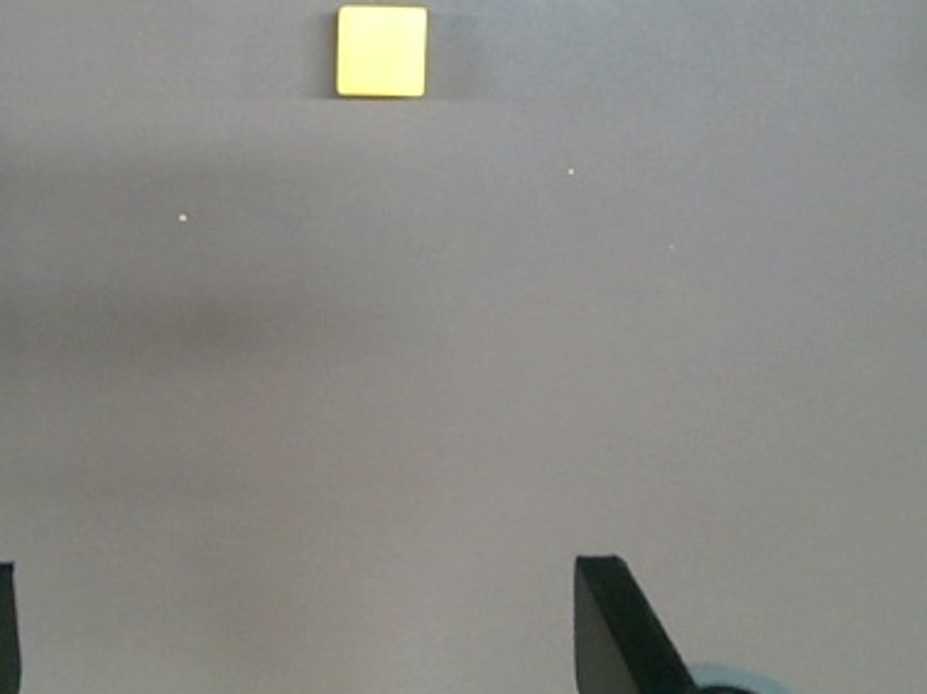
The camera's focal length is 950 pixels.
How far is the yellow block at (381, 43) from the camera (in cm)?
52.8
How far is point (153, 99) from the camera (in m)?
0.585
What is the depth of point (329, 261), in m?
0.604
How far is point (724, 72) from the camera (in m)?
0.578
